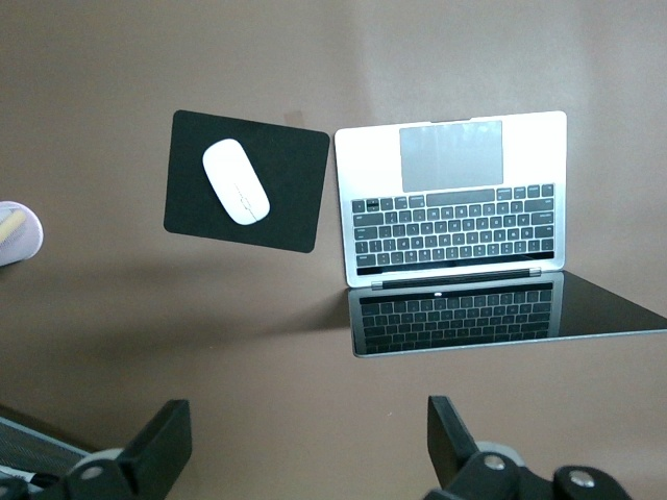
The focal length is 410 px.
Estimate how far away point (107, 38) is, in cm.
50.5
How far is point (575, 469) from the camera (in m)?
0.099
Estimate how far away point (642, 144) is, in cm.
53.1
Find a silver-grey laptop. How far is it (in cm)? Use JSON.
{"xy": [450, 202], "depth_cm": 53.8}
